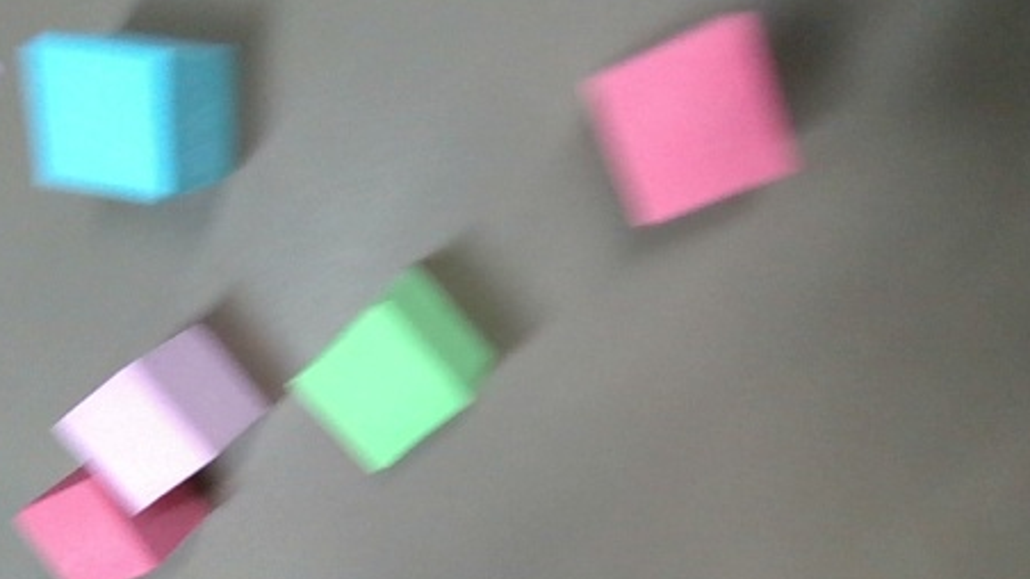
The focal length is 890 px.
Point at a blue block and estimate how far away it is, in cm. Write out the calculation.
Pixel: (131, 115)
Opposite edges: (28, 115), (238, 121)
Size in the image = sqrt((238 - 28)^2 + (121 - 115)^2) = 210 px
Actual size: about 9.0 cm
Depth = focal length * actual size / size in the image = 890 * 9.0 / 210 = 38.1 cm
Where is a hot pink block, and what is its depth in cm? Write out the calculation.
Pixel: (693, 126)
Opposite edges: (666, 41), (724, 197)
Size in the image = sqrt((724 - 666)^2 + (197 - 41)^2) = 166 px
Actual size: about 6.1 cm
Depth = focal length * actual size / size in the image = 890 * 6.1 / 166 = 32.7 cm
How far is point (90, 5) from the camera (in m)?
0.410
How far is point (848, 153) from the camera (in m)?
0.379
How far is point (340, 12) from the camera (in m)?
0.391
